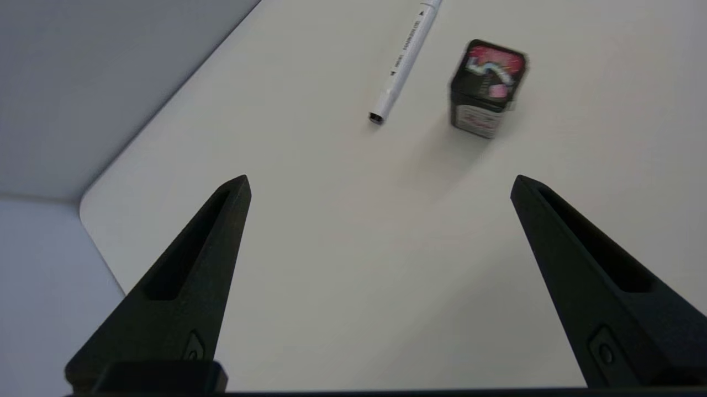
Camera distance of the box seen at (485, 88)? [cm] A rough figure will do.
24 cm
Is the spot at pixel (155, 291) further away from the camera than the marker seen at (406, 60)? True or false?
false
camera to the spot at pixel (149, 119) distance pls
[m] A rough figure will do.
0.41 m
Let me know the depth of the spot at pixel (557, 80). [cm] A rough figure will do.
30 cm
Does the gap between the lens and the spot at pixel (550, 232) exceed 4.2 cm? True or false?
true
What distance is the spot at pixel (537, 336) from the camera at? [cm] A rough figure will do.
28 cm
